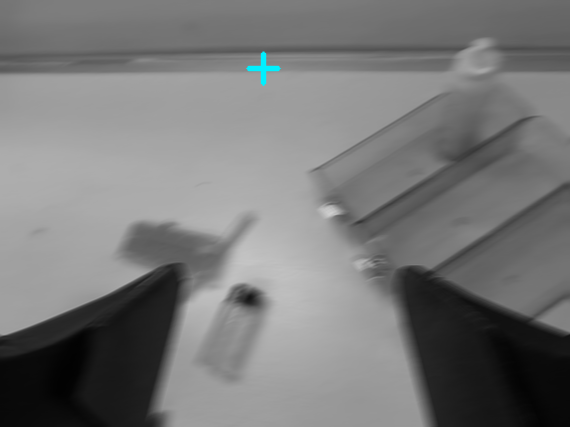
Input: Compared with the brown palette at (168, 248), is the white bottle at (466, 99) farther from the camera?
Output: nope
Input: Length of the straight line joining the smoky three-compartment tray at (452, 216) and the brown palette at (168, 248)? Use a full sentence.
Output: From the smoky three-compartment tray at (452, 216) to the brown palette at (168, 248) it is 0.33 m.
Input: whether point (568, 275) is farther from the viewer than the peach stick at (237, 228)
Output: nope
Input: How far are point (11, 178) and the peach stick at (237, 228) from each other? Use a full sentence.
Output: The distance separating point (11, 178) and the peach stick at (237, 228) is roughly 0.39 m.
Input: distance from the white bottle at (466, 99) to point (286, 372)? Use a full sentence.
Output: Measured in 3D, the distance from the white bottle at (466, 99) to point (286, 372) is 0.32 m.
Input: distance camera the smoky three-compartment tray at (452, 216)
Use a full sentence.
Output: Relative to the camera, the smoky three-compartment tray at (452, 216) sits at a depth of 0.44 m.
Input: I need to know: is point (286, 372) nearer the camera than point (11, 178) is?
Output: yep
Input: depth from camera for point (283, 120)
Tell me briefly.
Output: The camera is separated from point (283, 120) by 0.54 m.
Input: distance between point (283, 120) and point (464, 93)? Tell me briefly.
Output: Between point (283, 120) and point (464, 93), the distance is 0.25 m.
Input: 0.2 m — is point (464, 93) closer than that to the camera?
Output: nope
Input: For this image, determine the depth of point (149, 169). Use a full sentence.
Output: In this image, the depth of point (149, 169) is roughly 0.55 m.
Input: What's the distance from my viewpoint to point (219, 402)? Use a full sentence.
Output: By my estimate, point (219, 402) is 0.40 m from the camera.
